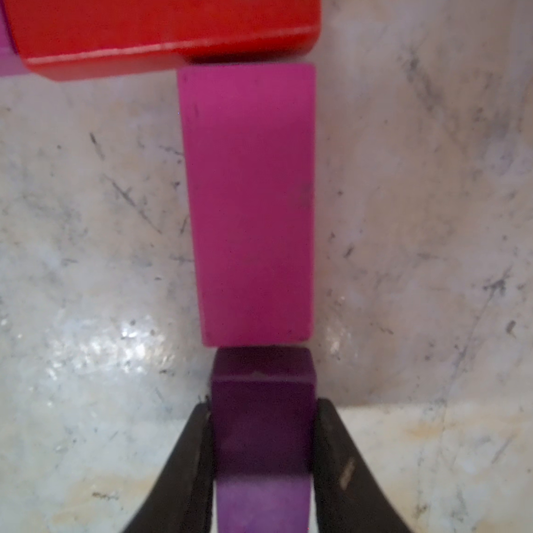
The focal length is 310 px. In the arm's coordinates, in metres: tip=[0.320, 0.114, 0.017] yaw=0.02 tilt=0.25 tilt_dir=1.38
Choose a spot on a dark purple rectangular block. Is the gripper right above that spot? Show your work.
Dark purple rectangular block: at (261, 502)
Spot straight below the gripper: (260, 429)
Error right in the image ≈ 0.001 m
Error up in the image ≈ -0.020 m
Image right, in the arm's axes = (cos(yaw), sin(yaw)) = (cos(0.02), sin(0.02)) = (1.000, 0.020)
Image up, in the arm's axes = (-sin(yaw), cos(yaw)) = (-0.020, 1.000)
Move = error right · image right + error up · image up = 0.001 · (1.000, 0.020) + (-0.020) · (-0.020, 1.000) = (0.001, -0.020) m
Goal = tip + move = (0.320, 0.114) + (0.001, -0.020) = (0.321, 0.094) m
Length of the move = √(0.001² + (-0.020)²) = 0.02002 m
Lined up (within 0.02 m)? 0.02002 ≥ 0.02, so no
